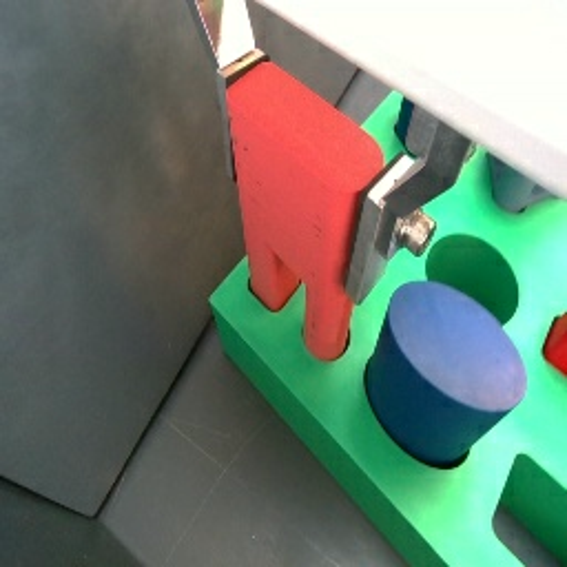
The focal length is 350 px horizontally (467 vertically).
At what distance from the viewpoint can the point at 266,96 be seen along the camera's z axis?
138 millimetres

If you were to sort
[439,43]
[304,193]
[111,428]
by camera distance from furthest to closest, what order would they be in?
1. [111,428]
2. [304,193]
3. [439,43]

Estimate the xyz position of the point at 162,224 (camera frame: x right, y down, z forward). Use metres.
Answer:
(-0.076, -0.031, 0.232)

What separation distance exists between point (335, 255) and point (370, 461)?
0.077 m

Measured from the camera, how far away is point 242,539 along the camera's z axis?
194 millimetres

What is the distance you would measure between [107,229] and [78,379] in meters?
0.068

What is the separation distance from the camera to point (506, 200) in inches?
8.69

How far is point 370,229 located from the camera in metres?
0.117

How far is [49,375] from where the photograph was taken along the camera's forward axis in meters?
0.187

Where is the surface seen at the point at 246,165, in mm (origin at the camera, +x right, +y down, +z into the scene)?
(-13, -40, 154)

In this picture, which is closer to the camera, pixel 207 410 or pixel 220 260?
pixel 207 410

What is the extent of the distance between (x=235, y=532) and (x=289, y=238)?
131 millimetres

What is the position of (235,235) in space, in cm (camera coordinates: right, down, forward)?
(-3.2, -2.9, 26.8)

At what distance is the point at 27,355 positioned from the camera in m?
0.182

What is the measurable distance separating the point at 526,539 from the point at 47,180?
0.302 metres

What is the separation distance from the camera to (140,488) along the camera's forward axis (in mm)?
209

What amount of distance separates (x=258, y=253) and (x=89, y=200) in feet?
0.344

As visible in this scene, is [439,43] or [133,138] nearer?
[439,43]

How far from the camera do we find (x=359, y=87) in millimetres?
378

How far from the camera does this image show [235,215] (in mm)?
269

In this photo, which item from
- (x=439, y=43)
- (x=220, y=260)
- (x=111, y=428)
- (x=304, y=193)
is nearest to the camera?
(x=439, y=43)

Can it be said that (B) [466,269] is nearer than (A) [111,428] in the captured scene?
No
